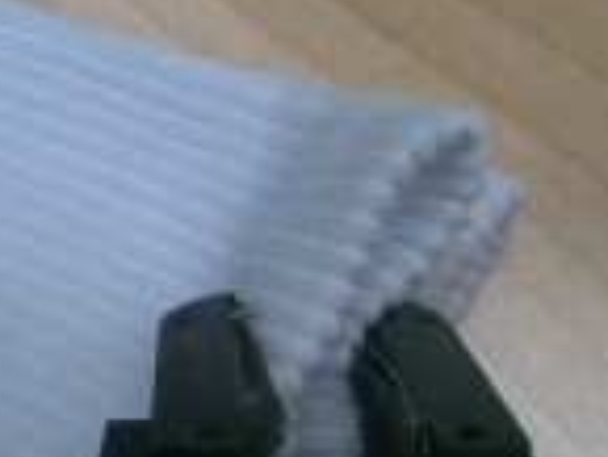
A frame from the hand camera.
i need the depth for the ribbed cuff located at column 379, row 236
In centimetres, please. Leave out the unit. 9.4
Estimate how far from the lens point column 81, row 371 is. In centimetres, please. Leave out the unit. 10.1
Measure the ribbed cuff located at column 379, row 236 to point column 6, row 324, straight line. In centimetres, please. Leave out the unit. 4.5
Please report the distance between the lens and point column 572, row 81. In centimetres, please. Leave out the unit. 13.4
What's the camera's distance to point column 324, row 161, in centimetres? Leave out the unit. 10.1
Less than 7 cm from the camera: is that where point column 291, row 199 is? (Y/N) N
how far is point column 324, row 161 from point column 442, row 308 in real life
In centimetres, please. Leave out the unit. 2.2
